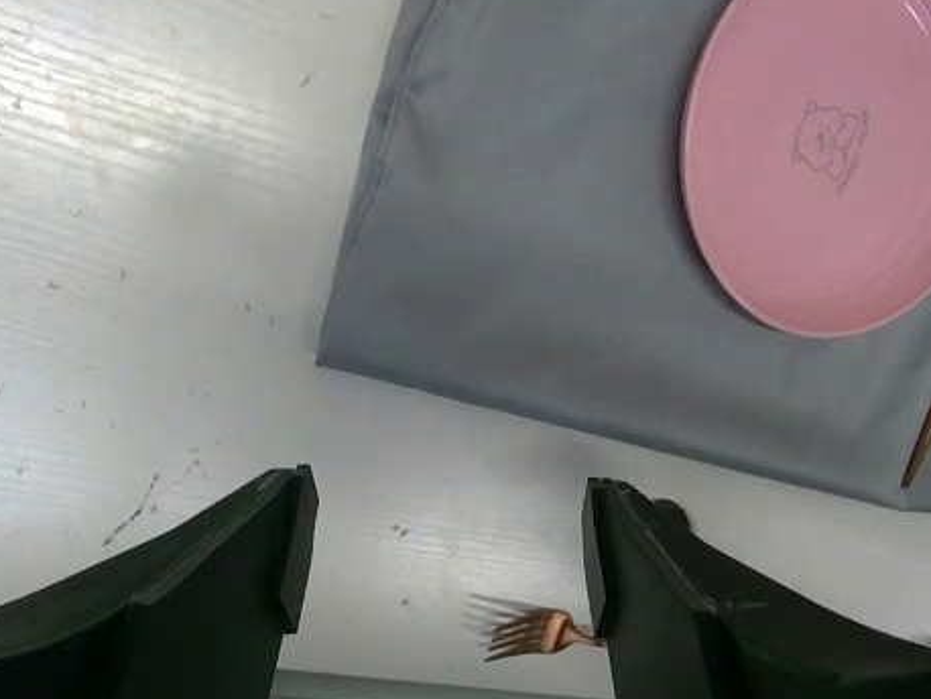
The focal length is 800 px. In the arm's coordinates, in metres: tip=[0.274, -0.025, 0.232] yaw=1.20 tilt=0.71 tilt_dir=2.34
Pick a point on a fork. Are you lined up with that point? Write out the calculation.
Fork: pixel (537, 630)
Going straight down, the gripper lands at: (293, 324)
Gap right in the image ≈ 0.124 m
Gap up in the image ≈ -0.176 m
Image right, in the arm's axes = (cos(yaw), sin(yaw)) = (cos(1.20), sin(1.20)) = (0.362, 0.932)
Image up, in the arm's axes = (-sin(yaw), cos(yaw)) = (-0.932, 0.362)
Move = gap right * image right + gap up * image up = 0.124 * (0.362, 0.932) + (-0.176) * (-0.932, 0.362) = (0.209, 0.052) m
Target = tip + move = (0.274, -0.025) + (0.209, 0.052) = (0.483, 0.027) m
Distance to move = sqrt(0.209^2 + 0.052^2) = 0.215 m
Lined up (within 0.02 m)? 0.215 >= 0.02, so no
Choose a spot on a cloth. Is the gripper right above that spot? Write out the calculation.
Cloth: pixel (523, 275)
Going straight down, the gripper lands at: (293, 324)
Gap right in the image ≈ 0.106 m
Gap up in the image ≈ 0.020 m
Image right, in the arm's axes = (cos(yaw), sin(yaw)) = (cos(1.20), sin(1.20)) = (0.362, 0.932)
Image up, in the arm's axes = (-sin(yaw), cos(yaw)) = (-0.932, 0.362)
Move = gap right * image right + gap up * image up = 0.106 * (0.362, 0.932) + 0.020 * (-0.932, 0.362) = (0.020, 0.106) m
Target = tip + move = (0.274, -0.025) + (0.020, 0.106) = (0.294, 0.081) m
Distance to move = sqrt(0.020^2 + 0.106^2) = 0.108 m
Lined up (within 0.02 m)? 0.108 >= 0.02, so no
